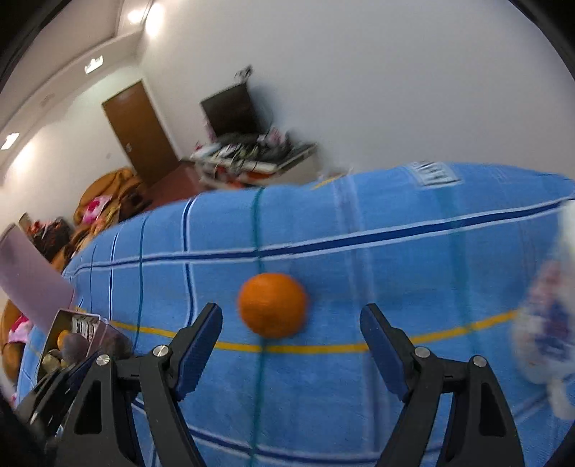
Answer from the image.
Is the orange's width bigger than 10 centimetres? True or false?
false
